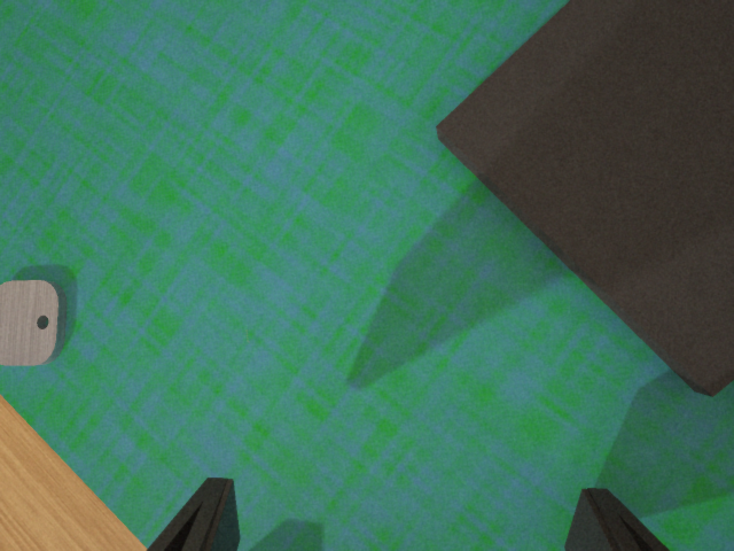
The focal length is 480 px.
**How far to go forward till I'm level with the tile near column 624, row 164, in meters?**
Approximately 0.035m.

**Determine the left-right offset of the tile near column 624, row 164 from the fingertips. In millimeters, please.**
Right 47mm.

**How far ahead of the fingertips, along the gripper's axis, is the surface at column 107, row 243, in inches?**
Approximately 2.3in.

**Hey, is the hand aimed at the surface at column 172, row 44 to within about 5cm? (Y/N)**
N.

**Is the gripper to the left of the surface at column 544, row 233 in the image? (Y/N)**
Y.

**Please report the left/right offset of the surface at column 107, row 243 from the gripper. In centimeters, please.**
Left 8.3cm.

